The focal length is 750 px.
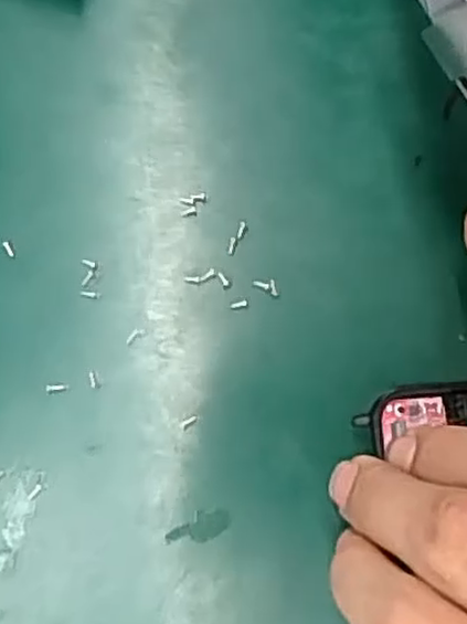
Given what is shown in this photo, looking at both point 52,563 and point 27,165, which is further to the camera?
point 27,165

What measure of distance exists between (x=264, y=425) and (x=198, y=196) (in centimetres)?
6.4

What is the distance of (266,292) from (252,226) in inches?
0.75

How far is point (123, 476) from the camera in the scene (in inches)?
7.43

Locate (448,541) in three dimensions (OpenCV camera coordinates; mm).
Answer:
(35, 37, 133)

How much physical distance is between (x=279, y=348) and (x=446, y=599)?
7.8 centimetres

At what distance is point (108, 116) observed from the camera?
21.5 centimetres

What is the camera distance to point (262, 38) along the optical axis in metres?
0.223

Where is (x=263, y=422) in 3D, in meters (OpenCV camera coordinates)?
(0.007, 0.026, 0.192)

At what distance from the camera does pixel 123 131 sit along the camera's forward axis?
21.4cm

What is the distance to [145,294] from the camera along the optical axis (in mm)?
200

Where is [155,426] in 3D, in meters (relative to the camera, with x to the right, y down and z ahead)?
(-0.020, 0.028, 0.192)

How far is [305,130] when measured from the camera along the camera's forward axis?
215 mm

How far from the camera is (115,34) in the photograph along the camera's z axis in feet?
0.730

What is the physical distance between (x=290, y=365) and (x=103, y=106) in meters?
0.094

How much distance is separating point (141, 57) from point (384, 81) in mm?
74

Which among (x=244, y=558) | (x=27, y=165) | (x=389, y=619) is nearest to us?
(x=389, y=619)

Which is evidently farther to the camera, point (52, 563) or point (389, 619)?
point (52, 563)

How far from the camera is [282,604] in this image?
18.0 cm

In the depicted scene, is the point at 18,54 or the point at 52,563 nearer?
the point at 52,563

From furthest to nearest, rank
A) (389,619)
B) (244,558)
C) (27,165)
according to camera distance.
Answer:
(27,165) > (244,558) > (389,619)

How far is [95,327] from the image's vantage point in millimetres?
197

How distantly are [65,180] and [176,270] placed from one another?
1.68 inches
